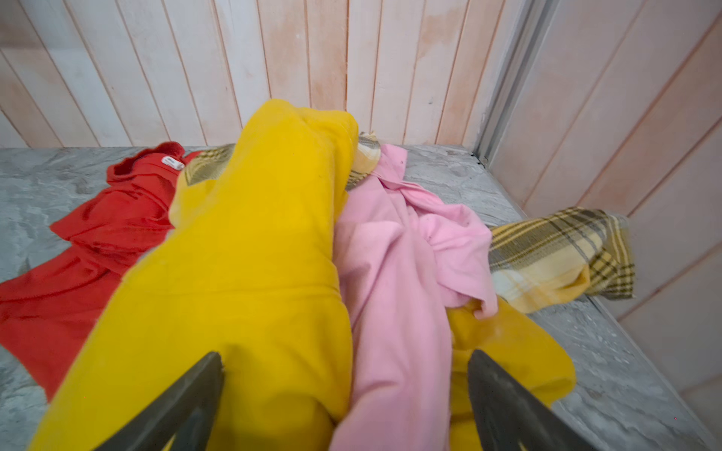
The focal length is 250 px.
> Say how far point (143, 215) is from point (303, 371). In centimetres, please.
28
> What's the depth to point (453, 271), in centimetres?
21
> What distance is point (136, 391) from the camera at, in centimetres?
10
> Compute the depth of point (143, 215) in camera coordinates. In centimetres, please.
28
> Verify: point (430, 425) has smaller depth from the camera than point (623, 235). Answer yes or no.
yes
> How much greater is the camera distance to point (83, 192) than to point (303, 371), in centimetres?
27
